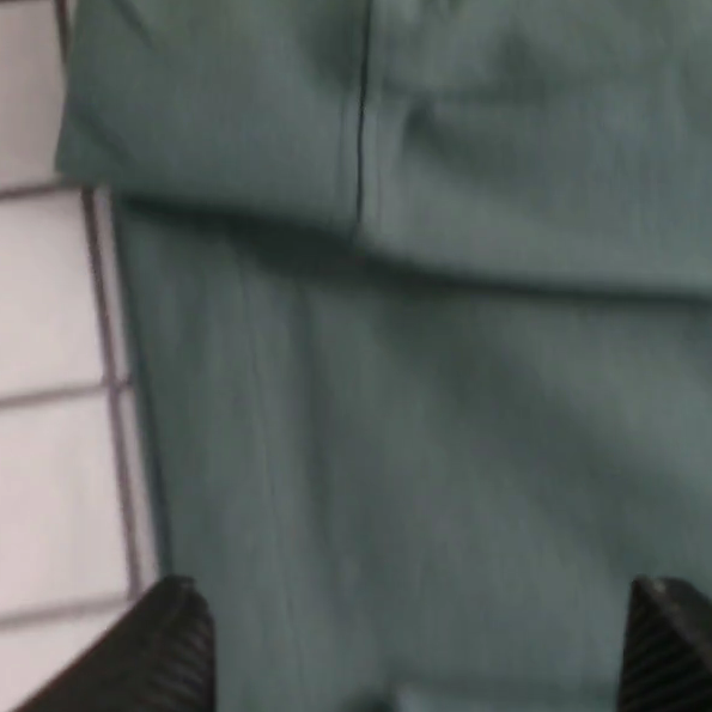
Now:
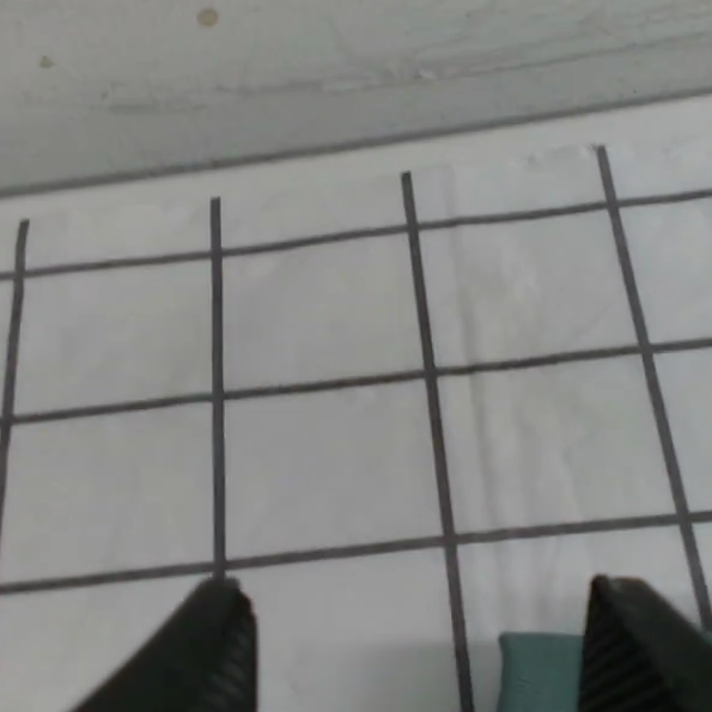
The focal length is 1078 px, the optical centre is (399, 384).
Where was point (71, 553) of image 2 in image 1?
out of view
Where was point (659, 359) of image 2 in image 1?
out of view
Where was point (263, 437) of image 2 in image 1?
out of view
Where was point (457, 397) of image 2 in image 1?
out of view
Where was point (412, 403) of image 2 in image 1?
out of view
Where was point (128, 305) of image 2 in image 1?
out of view
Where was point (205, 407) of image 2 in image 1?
out of view
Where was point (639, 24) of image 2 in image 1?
out of view
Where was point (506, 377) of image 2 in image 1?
out of view
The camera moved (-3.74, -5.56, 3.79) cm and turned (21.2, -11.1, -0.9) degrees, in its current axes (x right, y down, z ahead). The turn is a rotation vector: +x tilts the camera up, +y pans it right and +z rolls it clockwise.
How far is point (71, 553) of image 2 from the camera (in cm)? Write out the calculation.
Same point in image 1: out of view, so can't triangulate
Depth by eye ≈ 22.3 cm
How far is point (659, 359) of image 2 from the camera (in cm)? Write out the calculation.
Same point in image 1: out of view, so can't triangulate
Depth by eye ≈ 23.0 cm
